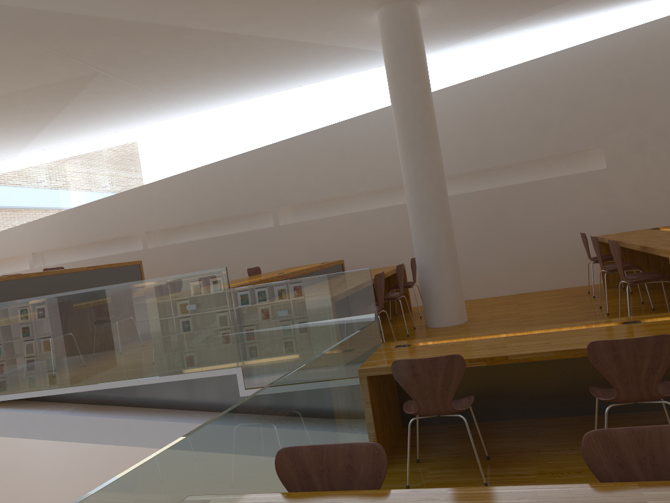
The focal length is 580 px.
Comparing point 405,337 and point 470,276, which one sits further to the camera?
point 470,276

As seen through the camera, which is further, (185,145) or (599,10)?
(185,145)

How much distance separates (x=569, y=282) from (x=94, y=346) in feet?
18.0

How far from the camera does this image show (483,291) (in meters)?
7.52

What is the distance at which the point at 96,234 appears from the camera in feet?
30.0

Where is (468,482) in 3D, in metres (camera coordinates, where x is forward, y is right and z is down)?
(3.06, 0.71, 1.22)

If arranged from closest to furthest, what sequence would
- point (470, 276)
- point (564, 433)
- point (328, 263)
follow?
point (564, 433) → point (328, 263) → point (470, 276)

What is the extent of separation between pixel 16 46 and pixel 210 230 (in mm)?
3698

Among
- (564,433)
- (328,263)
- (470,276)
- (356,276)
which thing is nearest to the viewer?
(564,433)

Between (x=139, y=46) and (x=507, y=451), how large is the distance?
17.6 ft

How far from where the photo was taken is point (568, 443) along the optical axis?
3.36 meters

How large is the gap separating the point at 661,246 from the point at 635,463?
283 cm

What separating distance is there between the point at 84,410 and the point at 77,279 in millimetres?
2474

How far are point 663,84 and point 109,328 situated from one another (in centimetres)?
658

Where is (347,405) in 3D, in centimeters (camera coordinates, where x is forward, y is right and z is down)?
(340, 7, 90)

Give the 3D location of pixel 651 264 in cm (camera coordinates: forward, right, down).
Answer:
(648, 353, 15)

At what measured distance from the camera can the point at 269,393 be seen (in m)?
2.58

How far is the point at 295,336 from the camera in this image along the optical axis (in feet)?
14.1

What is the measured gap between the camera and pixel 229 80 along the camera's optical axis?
24.6 feet

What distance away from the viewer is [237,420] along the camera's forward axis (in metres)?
2.31

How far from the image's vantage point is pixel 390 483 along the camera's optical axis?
126 inches

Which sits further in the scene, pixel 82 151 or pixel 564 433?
pixel 82 151

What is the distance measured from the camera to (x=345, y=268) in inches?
316
